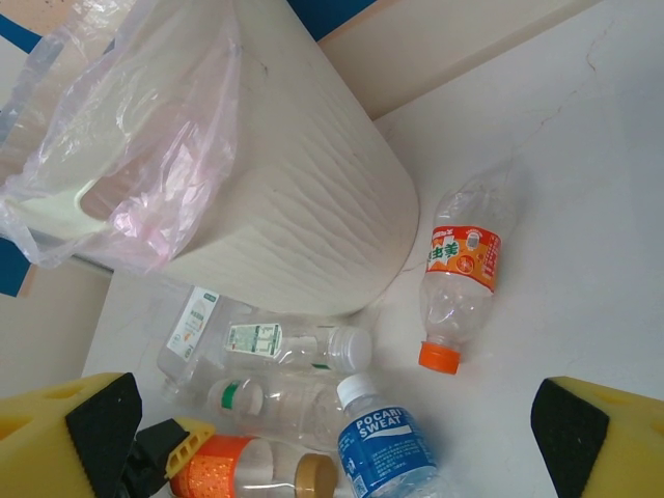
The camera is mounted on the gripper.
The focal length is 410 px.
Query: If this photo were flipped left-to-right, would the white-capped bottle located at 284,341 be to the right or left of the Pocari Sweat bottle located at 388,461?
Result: Right
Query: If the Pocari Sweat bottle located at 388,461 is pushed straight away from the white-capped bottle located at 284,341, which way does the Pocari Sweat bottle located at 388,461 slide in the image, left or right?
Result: Right
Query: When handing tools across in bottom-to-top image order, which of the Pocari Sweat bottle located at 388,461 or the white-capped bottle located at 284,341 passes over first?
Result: The Pocari Sweat bottle
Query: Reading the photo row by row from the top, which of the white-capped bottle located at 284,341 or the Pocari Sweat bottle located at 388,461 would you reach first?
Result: The white-capped bottle
